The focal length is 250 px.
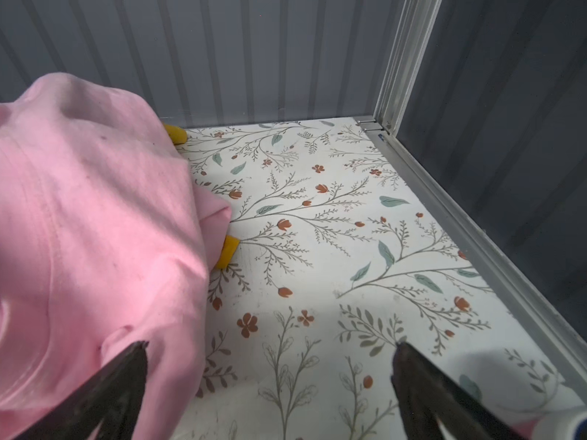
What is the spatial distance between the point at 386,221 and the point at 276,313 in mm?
151

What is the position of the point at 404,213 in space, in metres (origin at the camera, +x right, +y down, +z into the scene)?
(0.120, -0.007, 0.282)

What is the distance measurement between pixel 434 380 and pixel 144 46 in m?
0.469

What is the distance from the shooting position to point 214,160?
338 millimetres

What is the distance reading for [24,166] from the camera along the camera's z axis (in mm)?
103

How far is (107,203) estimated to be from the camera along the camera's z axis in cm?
11.2

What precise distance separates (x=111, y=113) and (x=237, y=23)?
0.253m

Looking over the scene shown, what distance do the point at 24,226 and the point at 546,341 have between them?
1.123 feet

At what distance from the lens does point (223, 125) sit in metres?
0.448

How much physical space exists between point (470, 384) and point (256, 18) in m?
0.449

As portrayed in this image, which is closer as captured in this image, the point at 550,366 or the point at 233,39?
the point at 550,366

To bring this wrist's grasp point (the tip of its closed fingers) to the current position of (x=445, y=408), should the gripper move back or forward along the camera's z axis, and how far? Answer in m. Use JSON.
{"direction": "back", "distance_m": 0.022}

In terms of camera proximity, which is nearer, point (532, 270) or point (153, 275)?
point (153, 275)

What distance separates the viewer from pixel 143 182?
131 mm

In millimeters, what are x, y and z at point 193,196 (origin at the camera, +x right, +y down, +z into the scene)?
(-65, -14, 154)

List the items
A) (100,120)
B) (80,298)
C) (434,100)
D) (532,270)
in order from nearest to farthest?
(80,298) < (100,120) < (532,270) < (434,100)

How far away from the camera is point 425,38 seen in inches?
15.18

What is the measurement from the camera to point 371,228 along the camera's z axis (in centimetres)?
26.4

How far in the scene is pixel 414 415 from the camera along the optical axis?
8.8 centimetres

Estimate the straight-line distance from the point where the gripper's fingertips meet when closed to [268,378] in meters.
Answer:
0.090

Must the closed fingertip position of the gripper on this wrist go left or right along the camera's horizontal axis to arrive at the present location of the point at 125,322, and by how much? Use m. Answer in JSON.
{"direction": "left", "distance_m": 0.075}

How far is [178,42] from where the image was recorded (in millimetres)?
350

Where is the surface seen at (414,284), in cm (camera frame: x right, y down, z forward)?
(10.3, 5.2, 22.3)

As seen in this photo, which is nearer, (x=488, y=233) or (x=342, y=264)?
(x=342, y=264)

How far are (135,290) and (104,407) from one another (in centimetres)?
6.3

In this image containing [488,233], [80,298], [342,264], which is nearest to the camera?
[80,298]

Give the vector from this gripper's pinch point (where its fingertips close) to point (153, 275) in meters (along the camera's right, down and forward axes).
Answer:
(-0.063, -0.022, 0.027)
